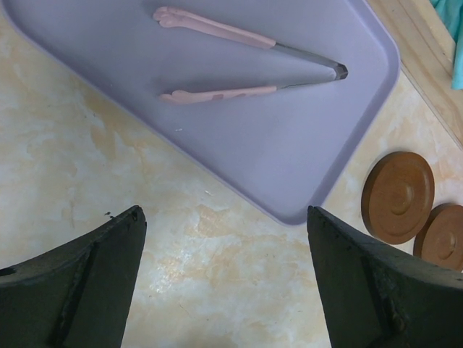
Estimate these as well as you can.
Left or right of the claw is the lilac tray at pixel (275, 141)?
Right
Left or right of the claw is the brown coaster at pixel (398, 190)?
Right
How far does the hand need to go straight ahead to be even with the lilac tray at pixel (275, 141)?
0.129 meters
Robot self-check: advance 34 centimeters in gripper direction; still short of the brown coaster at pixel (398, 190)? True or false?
False
